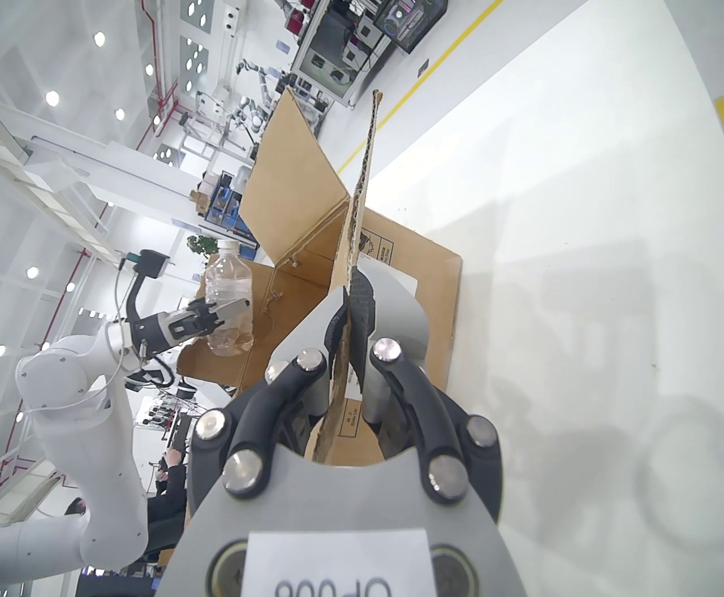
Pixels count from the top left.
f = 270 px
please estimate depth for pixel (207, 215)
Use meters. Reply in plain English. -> The camera sees pixel (207, 215) at a depth of 5.60 m.
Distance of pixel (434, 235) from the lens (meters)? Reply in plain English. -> The distance from the camera to pixel (434, 235) comes out to 0.38 m.
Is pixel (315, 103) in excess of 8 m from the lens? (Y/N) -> N
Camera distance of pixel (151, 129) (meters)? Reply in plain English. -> The estimated depth of pixel (151, 129) from the camera is 5.89 m.
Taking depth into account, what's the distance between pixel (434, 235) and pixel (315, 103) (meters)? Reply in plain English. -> A string stretched from pixel (434, 235) to pixel (315, 103) would measure 5.75 m.
